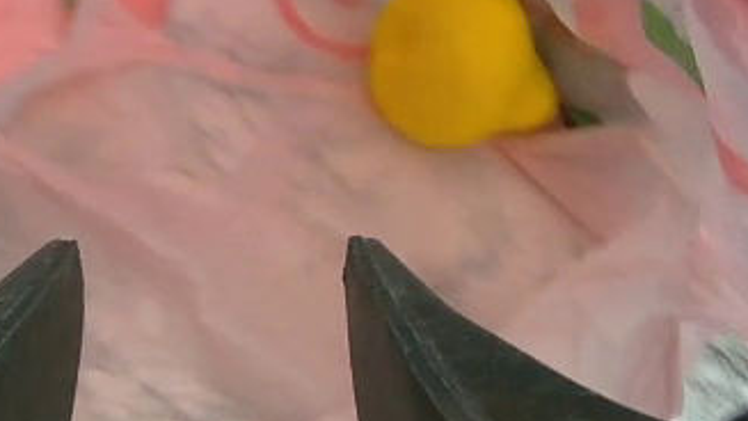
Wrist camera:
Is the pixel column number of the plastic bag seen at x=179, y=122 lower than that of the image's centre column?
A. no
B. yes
B

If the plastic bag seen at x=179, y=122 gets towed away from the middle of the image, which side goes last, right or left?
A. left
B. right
B

